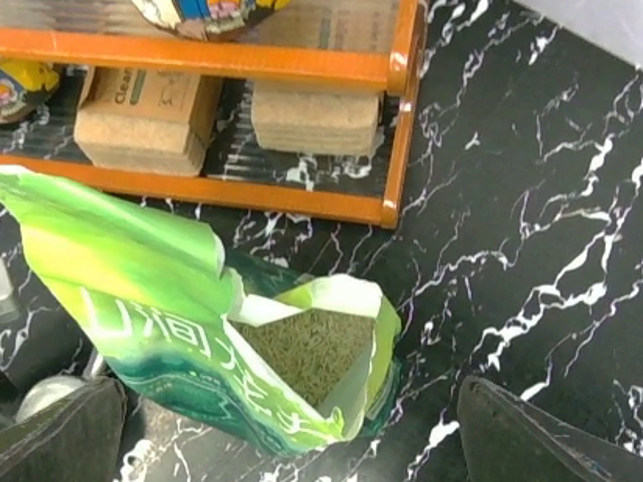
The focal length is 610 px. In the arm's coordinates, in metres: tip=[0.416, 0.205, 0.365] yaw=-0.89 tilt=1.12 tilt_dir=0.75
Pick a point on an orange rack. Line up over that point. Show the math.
Orange rack: at (91, 25)
Spot straight below the gripper: (336, 429)
Gap right in the image ≈ -0.176 m
Gap up in the image ≈ 0.290 m
Image right, in the arm's axes = (cos(yaw), sin(yaw)) = (cos(-0.89), sin(-0.89)) = (0.629, -0.777)
Image up, in the arm's axes = (-sin(yaw), cos(yaw)) = (0.777, 0.629)
Move = gap right × image right + gap up × image up = -0.176 × (0.629, -0.777) + 0.290 × (0.777, 0.629) = (0.115, 0.319) m
New position = tip + move = (0.416, 0.205) + (0.115, 0.319) = (0.531, 0.524) m
Distance to move = √(0.115² + 0.319²) = 0.339 m
Lined up to begin with (within 0.02 m)? 0.339 ≥ 0.02, so no
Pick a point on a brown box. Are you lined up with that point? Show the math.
Brown box: at (145, 122)
Spot straight below the gripper: (336, 429)
Gap right in the image ≈ -0.160 m
Gap up in the image ≈ 0.253 m
Image right, in the arm's axes = (cos(yaw), sin(yaw)) = (cos(-0.89), sin(-0.89)) = (0.629, -0.777)
Image up, in the arm's axes = (-sin(yaw), cos(yaw)) = (0.777, 0.629)
Move = gap right × image right + gap up × image up = -0.160 × (0.629, -0.777) + 0.253 × (0.777, 0.629) = (0.096, 0.283) m
New position = tip + move = (0.416, 0.205) + (0.096, 0.283) = (0.512, 0.488) m
Distance to move = √(0.096² + 0.283²) = 0.299 m
Lined up (within 0.02 m)? 0.299 ≥ 0.02, so no
